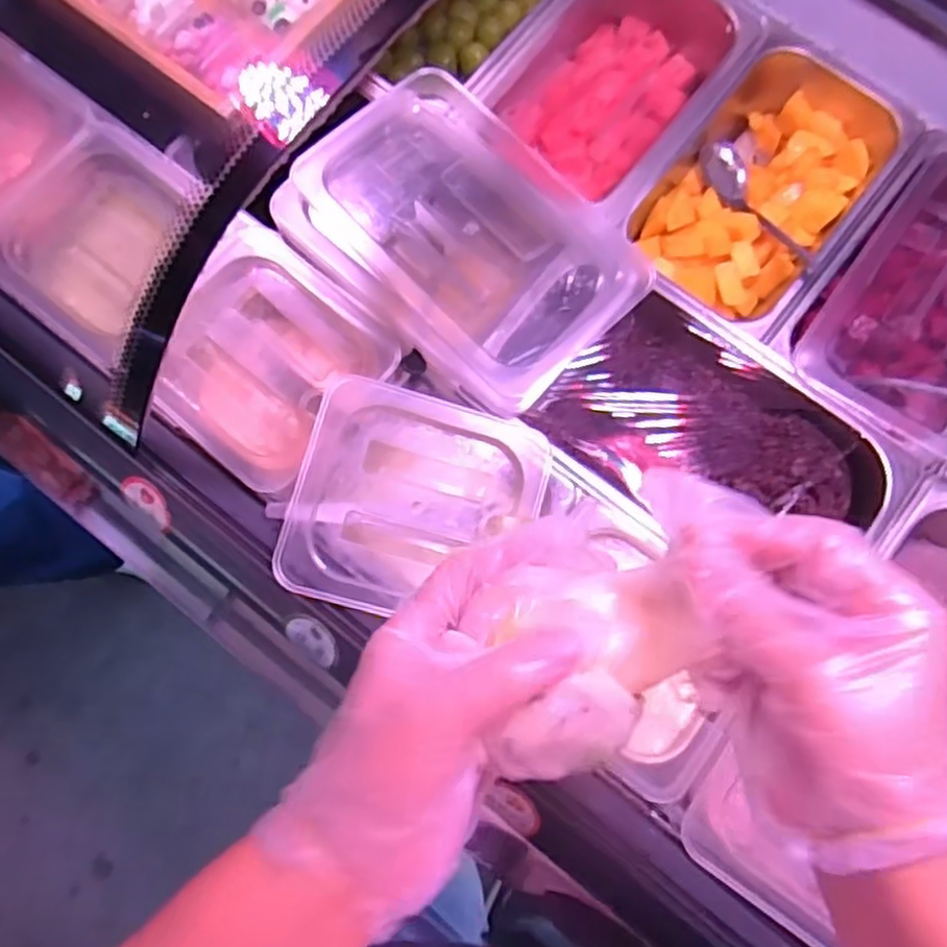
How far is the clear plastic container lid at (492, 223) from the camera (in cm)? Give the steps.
Edge pixels: (350, 116), (577, 355)
Real size ~ 25.8 cm
Size in the image = sqrt((577 - 350)**2 + (355 - 116)**2) = 330 px
Focal length ~ 740 px
Depth = focal length * real size / size in the image = 740 * 25.8 / 330 = 57.9 cm
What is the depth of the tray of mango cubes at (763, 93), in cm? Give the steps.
Edge pixels: (908, 108), (739, 328)
Real size ~ 24.2 cm
Size in the image = sqrt((908 - 739)**2 + (328 - 108)**2) = 277 px
Depth = focal length * real size / size in the image = 740 * 24.2 / 277 = 64.6 cm
